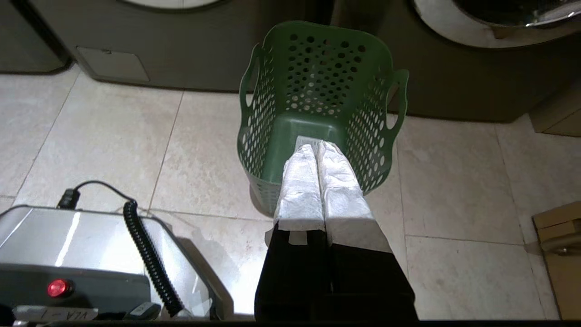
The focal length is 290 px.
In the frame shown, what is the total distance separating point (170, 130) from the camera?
85.0 cm

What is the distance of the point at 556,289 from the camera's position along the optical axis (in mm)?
699

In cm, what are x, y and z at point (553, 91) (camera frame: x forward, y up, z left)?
(79.9, 18.9, -71.3)

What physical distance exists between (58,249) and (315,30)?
62.7cm

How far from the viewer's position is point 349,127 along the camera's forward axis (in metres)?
0.82

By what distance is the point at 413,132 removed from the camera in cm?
91.1

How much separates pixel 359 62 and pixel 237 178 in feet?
1.39

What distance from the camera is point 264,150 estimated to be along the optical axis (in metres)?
0.77

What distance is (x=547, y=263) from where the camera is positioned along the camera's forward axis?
0.73 metres

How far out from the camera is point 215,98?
0.91 m

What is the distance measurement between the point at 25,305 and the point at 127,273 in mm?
147

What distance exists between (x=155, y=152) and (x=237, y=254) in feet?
1.20

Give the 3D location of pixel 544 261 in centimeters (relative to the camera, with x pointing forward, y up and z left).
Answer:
(74.3, -25.6, -64.5)

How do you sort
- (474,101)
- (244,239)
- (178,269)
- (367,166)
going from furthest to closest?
(474,101) → (244,239) → (367,166) → (178,269)

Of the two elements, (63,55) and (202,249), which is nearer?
(202,249)

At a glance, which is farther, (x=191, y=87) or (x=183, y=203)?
(x=191, y=87)

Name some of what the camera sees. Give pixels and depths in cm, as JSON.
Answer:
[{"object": "cardboard box", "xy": [556, 258], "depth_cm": 70.9}]

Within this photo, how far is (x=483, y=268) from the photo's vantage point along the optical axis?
728 mm
